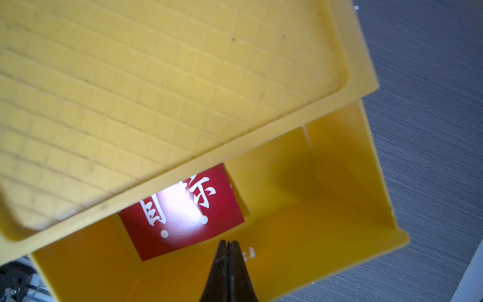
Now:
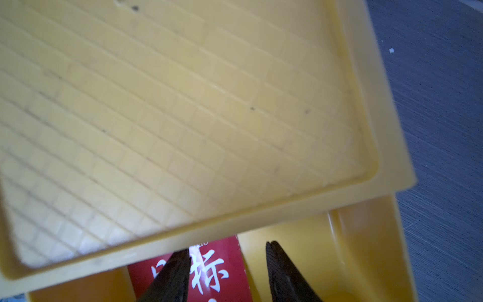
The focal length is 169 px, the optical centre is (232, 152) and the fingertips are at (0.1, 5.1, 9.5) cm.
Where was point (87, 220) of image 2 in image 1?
[85, 173]
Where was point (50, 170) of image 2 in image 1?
[35, 129]
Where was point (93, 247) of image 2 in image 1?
[96, 198]
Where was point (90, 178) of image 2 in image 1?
[81, 131]
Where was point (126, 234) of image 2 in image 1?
[128, 179]
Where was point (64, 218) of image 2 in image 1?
[61, 175]
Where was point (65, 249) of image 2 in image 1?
[67, 205]
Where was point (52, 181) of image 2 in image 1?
[40, 140]
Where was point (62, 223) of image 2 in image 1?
[60, 181]
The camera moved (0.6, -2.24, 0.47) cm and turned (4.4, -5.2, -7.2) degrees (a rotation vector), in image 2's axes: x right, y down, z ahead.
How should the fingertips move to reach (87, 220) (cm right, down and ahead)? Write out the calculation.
Match in image 1: (85, 173)
Lens distortion: small
Corrected for the turn = (85, 173) rotated by (-4.4, 5.2, 7.2) degrees = (107, 168)
Disparity in y = 168 − 220 = -52 px
Pixels from centre = 168 − 152 = 16 px
Depth = (focal length × move down − pixels from centre × move ahead) / disparity = (169 × (-2.24) − 16 × 0.47) / (-52) = (-378.56 − 7.52) / (-52) = -386.08 / (-52) = 7.4 cm
Right of the camera ≈ -6.4 cm
Down from the camera ≈ 2.8 cm
From the fingertips = (right, down, depth) − fingertips = (-6.4, 2.8, 7.4) − (0.1, 5.1, 9.5) = (-6.5, -2.3, -2.1) cm
Would the fingertips close on that exact spot? no
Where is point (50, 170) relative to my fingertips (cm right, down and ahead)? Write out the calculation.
Match in image 1: (35, 129)
Lens distortion: small
Corrected for the turn = (35, 129) rotated by (-4.4, 5.2, 7.2) degrees = (73, 123)
Disparity in y = 123 − 170 = -47 px
Pixels from centre = 123 − 152 = -29 px
Depth = (focal length × move down − pixels from centre × move ahead) / disparity = (169 × (-2.24) − (-29) × 0.47) / (-47) = (-378.56 − (-13.63)) / (-47) = -364.93 / (-47) = 7.8 cm
Right of the camera = (x − centre x) × depth / focal length = (50 − 232) × 7.8 / 169 = -8.4 cm
Down from the camera = (y − centre y) × depth / focal length = (170 − 152) × 7.8 / 169 = 0.8 cm
From the fingertips = (right, down, depth) − fingertips = (-8.4, 0.8, 7.8) − (0.1, 5.1, 9.5) = (-8.5, -4.3, -1.7) cm
Would the fingertips close on that exact spot? no
